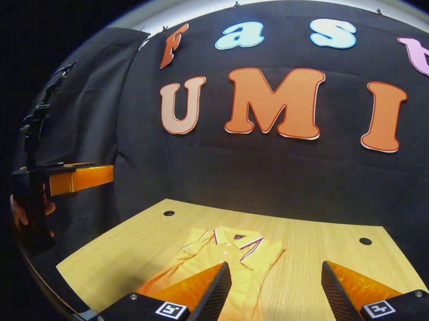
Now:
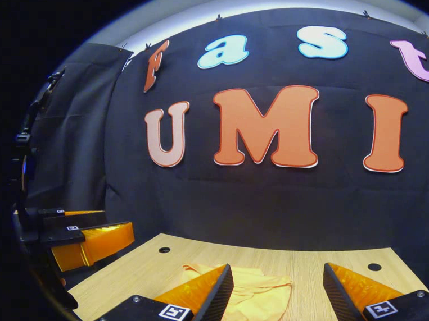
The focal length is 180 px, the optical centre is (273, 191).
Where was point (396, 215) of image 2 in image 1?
[389, 193]
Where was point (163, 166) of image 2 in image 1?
[175, 133]
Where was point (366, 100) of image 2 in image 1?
[368, 86]
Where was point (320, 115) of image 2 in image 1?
[325, 96]
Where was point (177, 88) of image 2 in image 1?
[193, 65]
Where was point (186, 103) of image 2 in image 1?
[203, 78]
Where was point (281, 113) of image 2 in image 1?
[290, 91]
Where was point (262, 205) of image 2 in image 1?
[266, 172]
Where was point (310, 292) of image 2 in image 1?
[303, 254]
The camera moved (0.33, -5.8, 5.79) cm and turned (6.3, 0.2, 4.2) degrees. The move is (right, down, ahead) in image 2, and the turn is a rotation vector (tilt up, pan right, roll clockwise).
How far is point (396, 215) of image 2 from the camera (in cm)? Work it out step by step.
Same point in image 1: (389, 193)
Lens distortion: too large to triangulate
Depth by eye ≈ 55.5 cm
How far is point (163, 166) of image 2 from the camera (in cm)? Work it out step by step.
Same point in image 1: (175, 133)
Lens distortion: too large to triangulate
Depth by eye ≈ 63.7 cm
